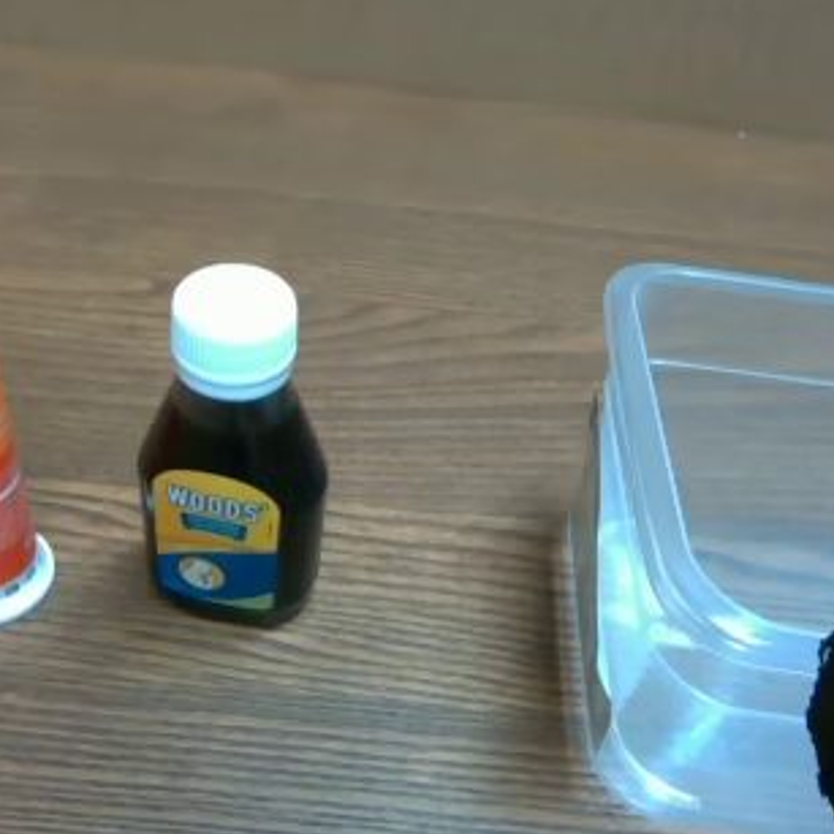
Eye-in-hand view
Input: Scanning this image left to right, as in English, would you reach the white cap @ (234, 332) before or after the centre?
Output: Before
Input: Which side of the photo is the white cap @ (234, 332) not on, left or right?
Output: Right
